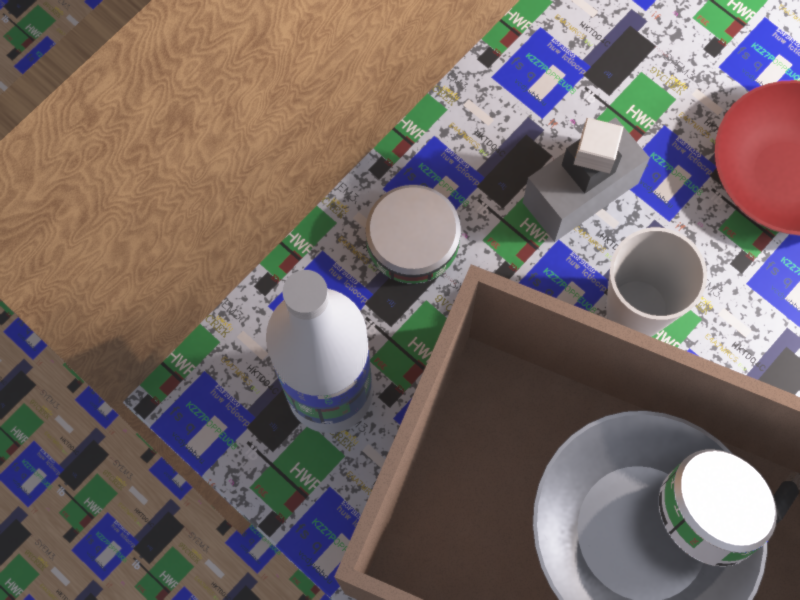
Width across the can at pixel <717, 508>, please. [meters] 0.083 m
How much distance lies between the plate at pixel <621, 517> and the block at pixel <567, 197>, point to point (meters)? 0.288 m
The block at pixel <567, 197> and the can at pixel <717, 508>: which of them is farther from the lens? the block
